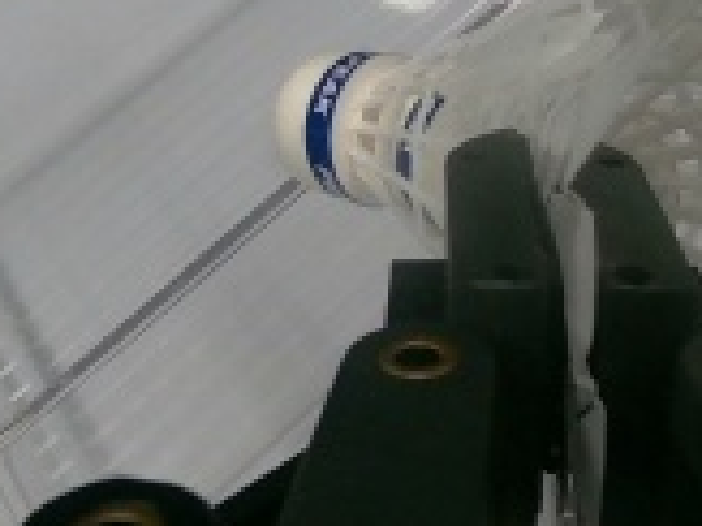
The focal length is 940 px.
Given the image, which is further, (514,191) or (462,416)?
(514,191)

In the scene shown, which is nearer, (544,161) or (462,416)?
(462,416)

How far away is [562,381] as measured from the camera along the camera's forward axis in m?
0.084

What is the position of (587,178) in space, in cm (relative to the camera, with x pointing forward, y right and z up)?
(10.1, 2.6, 0.9)

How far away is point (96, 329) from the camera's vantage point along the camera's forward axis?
0.958ft

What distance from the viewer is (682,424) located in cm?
6.9

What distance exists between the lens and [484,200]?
0.094 meters

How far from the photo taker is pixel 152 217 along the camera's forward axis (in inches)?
12.06

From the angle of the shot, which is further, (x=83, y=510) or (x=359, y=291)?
(x=359, y=291)

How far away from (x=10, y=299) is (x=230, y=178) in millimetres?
79

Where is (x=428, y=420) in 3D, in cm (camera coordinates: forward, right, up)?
(6.7, 0.6, -1.1)

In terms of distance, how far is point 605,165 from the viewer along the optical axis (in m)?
0.105

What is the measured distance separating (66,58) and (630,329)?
0.325m

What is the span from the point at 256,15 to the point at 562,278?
27.3 centimetres

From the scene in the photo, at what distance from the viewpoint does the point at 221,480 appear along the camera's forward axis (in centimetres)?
25.2

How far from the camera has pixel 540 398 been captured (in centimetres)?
8.2

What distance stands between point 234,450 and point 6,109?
0.179 m

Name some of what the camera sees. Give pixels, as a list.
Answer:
- shuttlecock (562,105)
